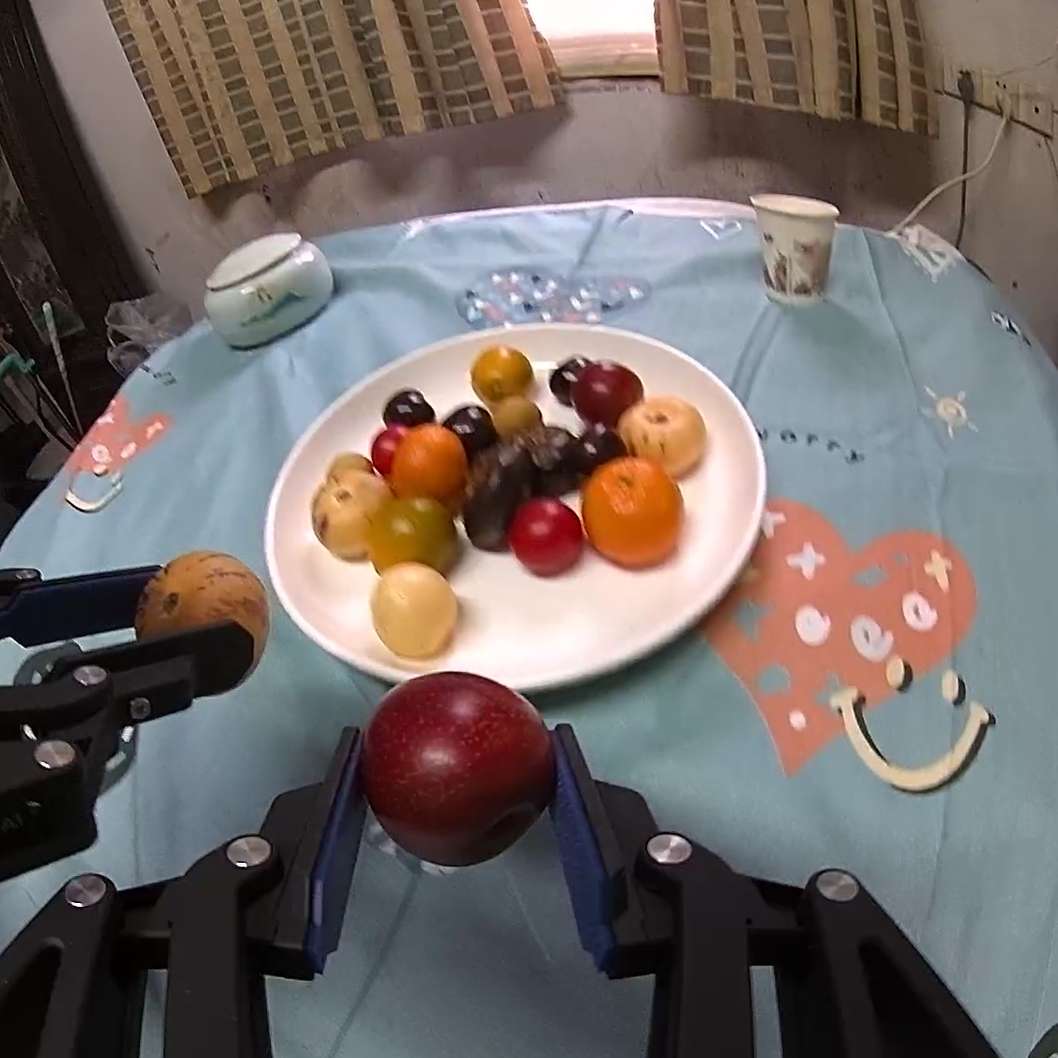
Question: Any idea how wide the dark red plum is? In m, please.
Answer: Close to 0.038m.

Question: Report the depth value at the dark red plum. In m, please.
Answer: 0.097m, roughly.

